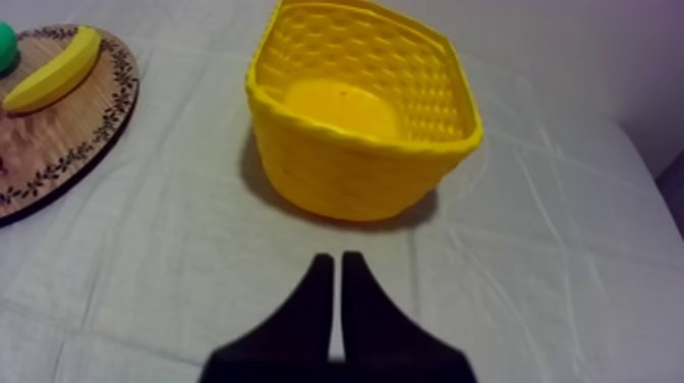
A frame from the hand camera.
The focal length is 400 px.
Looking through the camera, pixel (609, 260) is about 0.410 m away.
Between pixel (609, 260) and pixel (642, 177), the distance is 0.310 m.
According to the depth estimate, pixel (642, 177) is 0.594 m from the camera.
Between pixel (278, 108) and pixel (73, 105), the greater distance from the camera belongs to pixel (73, 105).
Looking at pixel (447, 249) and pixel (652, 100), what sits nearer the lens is pixel (447, 249).
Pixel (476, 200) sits 0.399 m from the camera.
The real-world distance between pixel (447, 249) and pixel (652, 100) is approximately 0.692 m.
